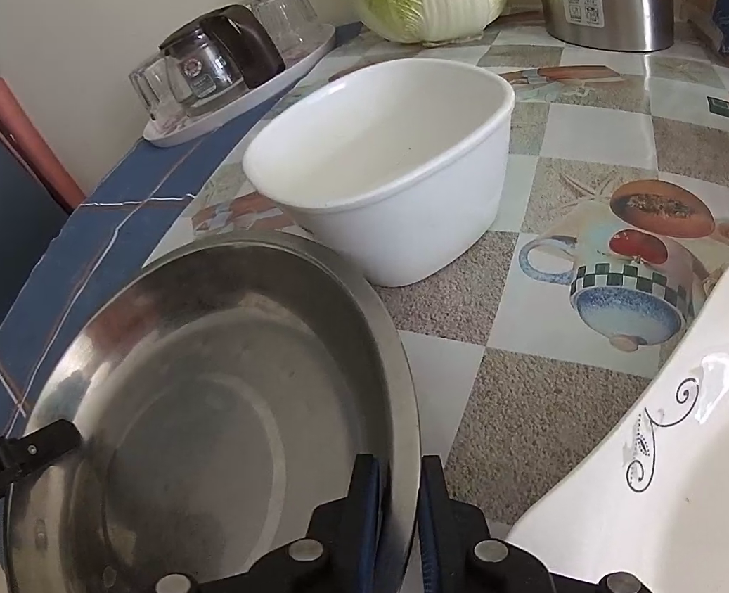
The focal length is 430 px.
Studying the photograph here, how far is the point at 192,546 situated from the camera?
0.479 ft

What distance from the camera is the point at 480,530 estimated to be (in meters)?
0.079

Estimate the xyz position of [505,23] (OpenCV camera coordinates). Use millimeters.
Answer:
(139, -292, 371)

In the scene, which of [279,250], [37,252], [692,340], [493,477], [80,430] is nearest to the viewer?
[692,340]

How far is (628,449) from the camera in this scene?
9.6 centimetres

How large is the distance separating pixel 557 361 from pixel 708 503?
75 millimetres

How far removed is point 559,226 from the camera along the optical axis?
0.182m

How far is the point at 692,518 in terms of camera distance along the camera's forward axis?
0.088 m

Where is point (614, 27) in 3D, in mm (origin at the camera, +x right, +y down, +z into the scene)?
(200, -235, 266)

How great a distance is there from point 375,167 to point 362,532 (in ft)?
0.657

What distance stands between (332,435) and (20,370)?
0.338 meters

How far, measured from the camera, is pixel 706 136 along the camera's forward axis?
186 millimetres

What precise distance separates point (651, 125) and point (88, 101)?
1148mm

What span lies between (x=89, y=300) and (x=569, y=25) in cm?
46.4

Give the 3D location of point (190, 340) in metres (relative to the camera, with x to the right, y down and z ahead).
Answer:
(-0.092, 0.021, 0.215)

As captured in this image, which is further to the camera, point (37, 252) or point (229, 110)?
point (37, 252)

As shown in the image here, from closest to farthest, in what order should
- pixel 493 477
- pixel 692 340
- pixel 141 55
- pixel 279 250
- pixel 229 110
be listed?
pixel 692 340, pixel 493 477, pixel 279 250, pixel 229 110, pixel 141 55

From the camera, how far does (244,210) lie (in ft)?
0.920

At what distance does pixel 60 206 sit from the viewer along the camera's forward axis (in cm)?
110.7

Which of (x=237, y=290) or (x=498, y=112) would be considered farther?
(x=237, y=290)

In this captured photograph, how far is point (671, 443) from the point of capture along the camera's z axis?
9.8 cm

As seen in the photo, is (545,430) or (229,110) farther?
(229,110)

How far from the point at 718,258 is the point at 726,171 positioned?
0.072 metres
